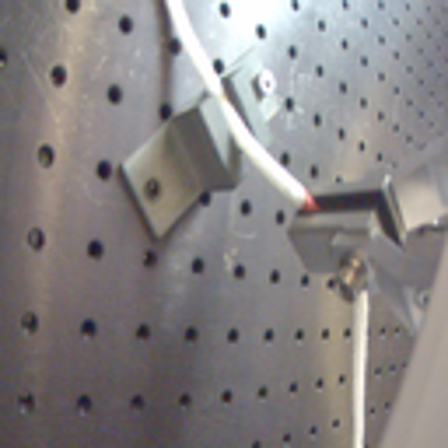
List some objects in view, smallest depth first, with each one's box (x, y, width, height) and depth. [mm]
- white cable: [164, 0, 151, 210], 151 mm
- gray metal bracket: [122, 52, 158, 186], 162 mm

